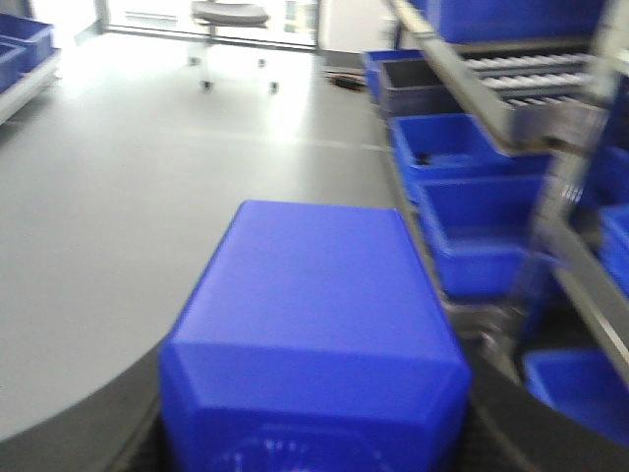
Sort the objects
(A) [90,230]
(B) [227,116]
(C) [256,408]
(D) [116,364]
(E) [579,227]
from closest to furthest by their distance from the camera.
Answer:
(C) [256,408]
(E) [579,227]
(D) [116,364]
(A) [90,230]
(B) [227,116]

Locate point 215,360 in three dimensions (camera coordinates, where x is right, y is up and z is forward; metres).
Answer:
(-0.015, -0.022, 0.075)

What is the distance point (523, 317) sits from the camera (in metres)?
1.142

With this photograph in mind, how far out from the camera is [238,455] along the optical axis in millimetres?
72

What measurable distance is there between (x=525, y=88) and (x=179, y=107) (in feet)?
6.856

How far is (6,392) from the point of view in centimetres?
120.3

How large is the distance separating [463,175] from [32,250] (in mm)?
1453

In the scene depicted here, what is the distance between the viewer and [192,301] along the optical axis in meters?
0.089

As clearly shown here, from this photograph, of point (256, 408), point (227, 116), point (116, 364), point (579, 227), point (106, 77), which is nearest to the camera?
point (256, 408)

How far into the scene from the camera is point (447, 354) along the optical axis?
0.079 m

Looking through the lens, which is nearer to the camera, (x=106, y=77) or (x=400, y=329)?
(x=400, y=329)

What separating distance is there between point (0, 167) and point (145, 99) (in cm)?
95.7

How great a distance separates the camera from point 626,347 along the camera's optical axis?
78.0cm

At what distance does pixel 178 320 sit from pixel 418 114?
2000mm

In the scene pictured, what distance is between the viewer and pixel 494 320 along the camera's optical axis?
124.4 centimetres

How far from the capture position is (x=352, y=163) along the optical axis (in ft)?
7.740

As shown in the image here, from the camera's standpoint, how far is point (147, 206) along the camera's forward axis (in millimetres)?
1924

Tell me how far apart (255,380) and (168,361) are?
0.014 meters

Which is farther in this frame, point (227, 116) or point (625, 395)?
point (227, 116)

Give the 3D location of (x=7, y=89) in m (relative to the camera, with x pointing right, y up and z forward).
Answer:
(-1.356, 0.575, 2.164)

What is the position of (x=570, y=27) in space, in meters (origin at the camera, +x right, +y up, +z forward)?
(0.673, 0.508, 1.287)

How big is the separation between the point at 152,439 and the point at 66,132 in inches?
105.36

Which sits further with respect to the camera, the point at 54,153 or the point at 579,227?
the point at 54,153
